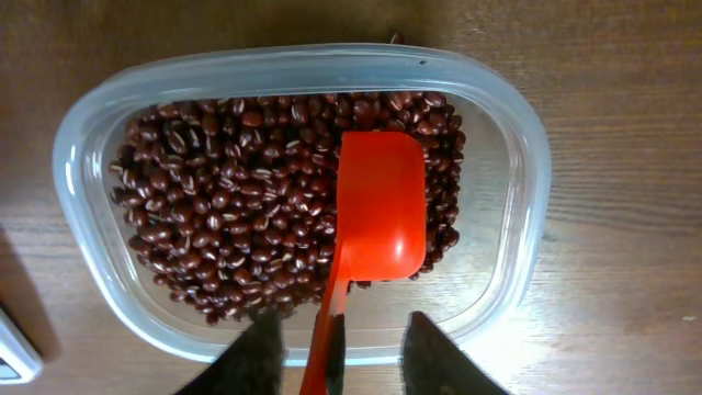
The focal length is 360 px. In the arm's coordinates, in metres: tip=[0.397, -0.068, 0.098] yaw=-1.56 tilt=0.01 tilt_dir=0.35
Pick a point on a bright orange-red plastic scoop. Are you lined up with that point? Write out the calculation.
Bright orange-red plastic scoop: pixel (381, 203)
Where the gripper would land: (348, 271)
Gap right in the image ≈ 0.011 m
Gap up in the image ≈ 0.021 m
Image right, in the arm's axes = (cos(yaw), sin(yaw)) = (cos(-1.56), sin(-1.56)) = (0.011, -1.000)
Image up, in the arm's axes = (-sin(yaw), cos(yaw)) = (1.000, 0.011)
Move = gap right × image right + gap up × image up = 0.011 × (0.011, -1.000) + 0.021 × (1.000, 0.011) = (0.021, -0.011) m
New position = tip + move = (0.397, -0.068) + (0.021, -0.011) = (0.418, -0.079) m
Length of the move = √(0.021² + (-0.011)²) = 0.024 m
Lined up (within 0.02 m)? 0.024 ≥ 0.02, so no
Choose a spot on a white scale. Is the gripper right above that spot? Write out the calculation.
White scale: pixel (20, 361)
Where the gripper would land: (348, 271)
Gap right in the image ≈ -0.224 m
Gap up in the image ≈ -0.131 m
Image right, in the arm's axes = (cos(yaw), sin(yaw)) = (cos(-1.56), sin(-1.56)) = (0.011, -1.000)
Image up, in the arm's axes = (-sin(yaw), cos(yaw)) = (1.000, 0.011)
Move = gap right × image right + gap up × image up = -0.224 × (0.011, -1.000) + (-0.131) × (1.000, 0.011) = (-0.133, 0.223) m
New position = tip + move = (0.397, -0.068) + (-0.133, 0.223) = (0.264, 0.155) m
Length of the move = √((-0.133)² + 0.223²) = 0.260 m
Lined up (within 0.02 m)? 0.260 ≥ 0.02, so no
